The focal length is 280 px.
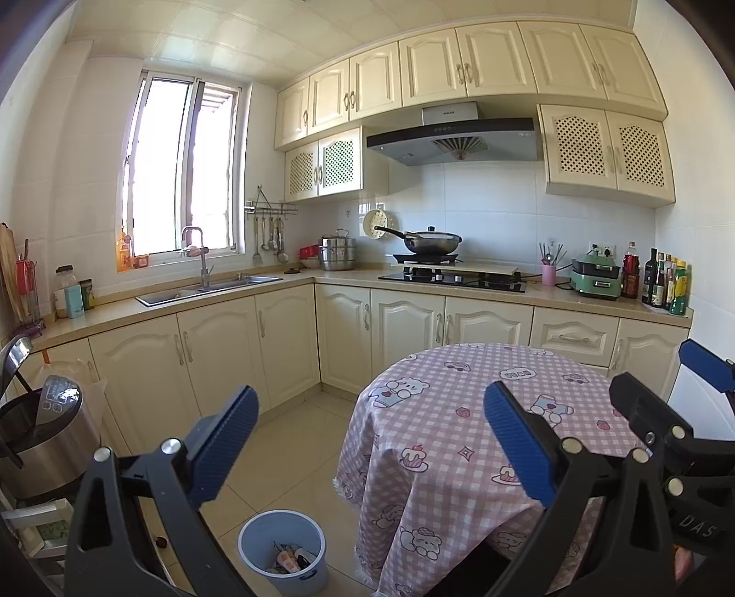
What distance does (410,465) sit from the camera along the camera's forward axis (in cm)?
34.9

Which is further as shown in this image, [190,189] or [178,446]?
[190,189]

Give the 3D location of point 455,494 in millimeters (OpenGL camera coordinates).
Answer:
(110, -243, -295)

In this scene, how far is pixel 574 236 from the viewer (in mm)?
1291

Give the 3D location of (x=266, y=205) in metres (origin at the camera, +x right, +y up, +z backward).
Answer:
(-0.785, 0.763, -1.947)

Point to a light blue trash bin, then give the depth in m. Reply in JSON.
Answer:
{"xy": [281, 512], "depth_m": 0.639}

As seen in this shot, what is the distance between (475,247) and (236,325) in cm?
144.4

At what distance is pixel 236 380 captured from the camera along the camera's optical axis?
4.217ft

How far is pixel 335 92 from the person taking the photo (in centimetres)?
149.4

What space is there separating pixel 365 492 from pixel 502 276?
125.7 centimetres

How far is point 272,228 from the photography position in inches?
79.74

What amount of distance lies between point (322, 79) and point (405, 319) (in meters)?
1.773

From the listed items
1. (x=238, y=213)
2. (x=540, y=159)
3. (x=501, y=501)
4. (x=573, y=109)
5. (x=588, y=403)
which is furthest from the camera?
(x=238, y=213)

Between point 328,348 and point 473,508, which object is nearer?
point 473,508

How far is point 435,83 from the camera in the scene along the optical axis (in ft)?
3.756

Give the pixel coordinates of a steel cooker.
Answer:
[46,427]

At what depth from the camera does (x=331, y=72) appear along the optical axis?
1469 mm

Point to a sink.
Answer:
(199, 290)

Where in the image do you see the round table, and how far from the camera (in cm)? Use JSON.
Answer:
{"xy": [459, 413], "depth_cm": 45.6}

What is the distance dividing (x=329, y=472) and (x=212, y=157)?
216.1 centimetres

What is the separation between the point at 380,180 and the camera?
5.996 ft
